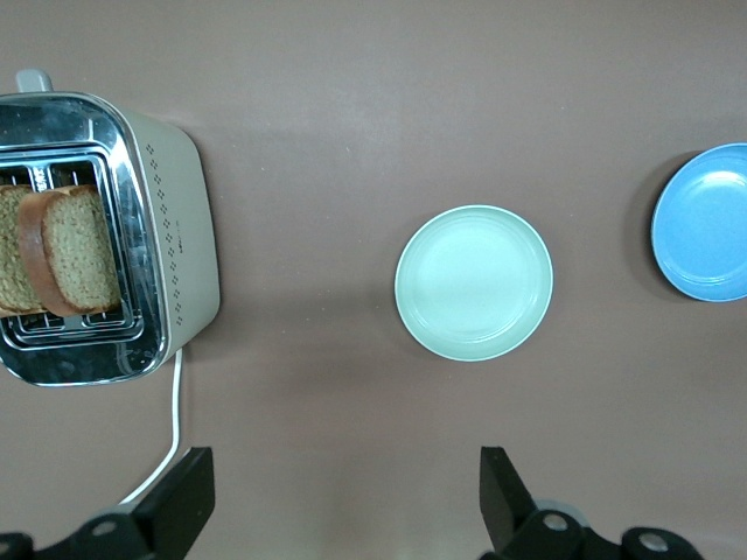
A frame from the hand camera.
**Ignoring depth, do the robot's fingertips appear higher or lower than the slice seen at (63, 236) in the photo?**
lower

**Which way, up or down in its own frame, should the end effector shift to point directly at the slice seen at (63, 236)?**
up

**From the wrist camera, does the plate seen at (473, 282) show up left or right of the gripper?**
right

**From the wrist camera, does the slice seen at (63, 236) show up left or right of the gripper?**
left

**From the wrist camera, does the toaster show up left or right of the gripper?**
left

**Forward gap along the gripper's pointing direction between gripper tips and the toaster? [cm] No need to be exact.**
approx. 21 centimeters

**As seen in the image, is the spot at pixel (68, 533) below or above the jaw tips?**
below

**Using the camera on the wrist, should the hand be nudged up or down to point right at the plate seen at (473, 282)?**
up

